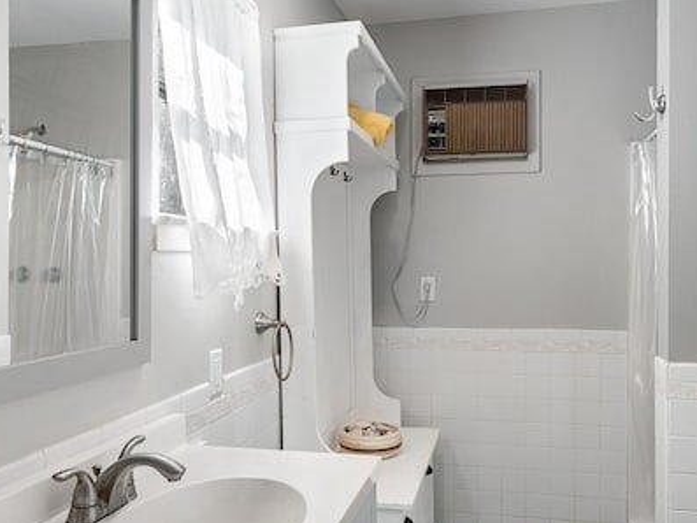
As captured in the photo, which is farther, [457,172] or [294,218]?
[457,172]

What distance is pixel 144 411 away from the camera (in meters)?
1.33

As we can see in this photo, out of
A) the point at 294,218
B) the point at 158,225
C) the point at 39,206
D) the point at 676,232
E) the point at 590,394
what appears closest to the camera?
the point at 39,206

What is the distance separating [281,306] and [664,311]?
1241 millimetres

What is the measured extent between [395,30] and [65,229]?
2.38m

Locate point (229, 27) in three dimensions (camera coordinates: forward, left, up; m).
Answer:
(1.72, 0.34, 0.66)

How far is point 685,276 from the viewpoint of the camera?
173 cm

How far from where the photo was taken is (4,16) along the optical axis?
985 mm

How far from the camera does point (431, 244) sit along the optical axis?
118 inches

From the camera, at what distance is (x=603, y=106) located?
9.16ft

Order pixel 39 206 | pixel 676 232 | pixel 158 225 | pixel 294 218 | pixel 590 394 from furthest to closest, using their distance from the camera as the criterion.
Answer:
pixel 590 394 > pixel 294 218 > pixel 676 232 > pixel 158 225 > pixel 39 206

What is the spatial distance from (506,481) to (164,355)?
2077mm

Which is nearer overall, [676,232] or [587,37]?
[676,232]

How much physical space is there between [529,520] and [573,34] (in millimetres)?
2370

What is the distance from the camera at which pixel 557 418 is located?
2.81m

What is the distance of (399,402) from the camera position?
9.41 feet

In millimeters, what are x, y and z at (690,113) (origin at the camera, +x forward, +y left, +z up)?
(1728, -1014, 438)

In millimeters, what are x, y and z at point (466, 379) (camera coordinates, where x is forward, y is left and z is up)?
(2929, -590, -594)

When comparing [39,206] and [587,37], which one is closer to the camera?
[39,206]

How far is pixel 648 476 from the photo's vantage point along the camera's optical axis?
2.57 metres

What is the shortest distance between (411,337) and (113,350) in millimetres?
1974

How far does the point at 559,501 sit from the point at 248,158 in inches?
87.1

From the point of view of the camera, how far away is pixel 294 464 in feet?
4.05
